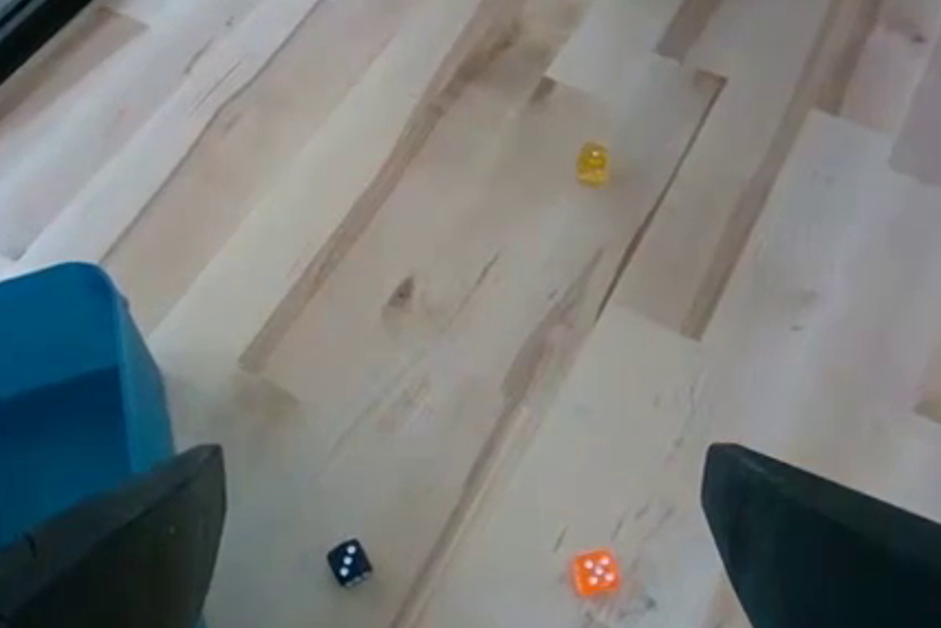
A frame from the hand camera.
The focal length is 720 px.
- offset from gripper axis to the orange-red die seen at column 591, row 567: 2.4 inches right; 4.6 inches down
- forward gap from the fingertips along the tool axis to the orange-red die seen at column 591, row 567: 5.1 inches
